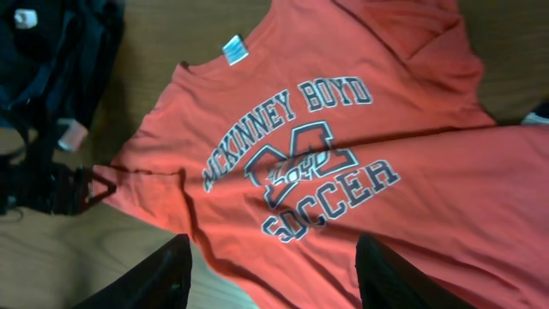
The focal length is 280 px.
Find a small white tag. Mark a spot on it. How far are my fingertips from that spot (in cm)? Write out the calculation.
Where the fingertips would meet: at (271, 255), depth ~ 9.5 cm
Small white tag: at (235, 51), depth ~ 43.8 cm
Forward = object depth - fingertip depth = 43.8 - 9.5 = 34.3 cm
Right of the fingertips ~ -5.7 cm
Down from the fingertips ~ -19.6 cm
Straight-line distance = sqrt(forward**2 + right**2 + down**2) = sqrt(34.3**2 + (-5.7)**2 + (-19.6)**2) = 39.9 cm
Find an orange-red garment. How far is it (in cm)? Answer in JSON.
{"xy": [288, 155], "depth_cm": 41.0}
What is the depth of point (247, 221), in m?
0.419
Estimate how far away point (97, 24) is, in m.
0.458
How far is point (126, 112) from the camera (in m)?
0.489
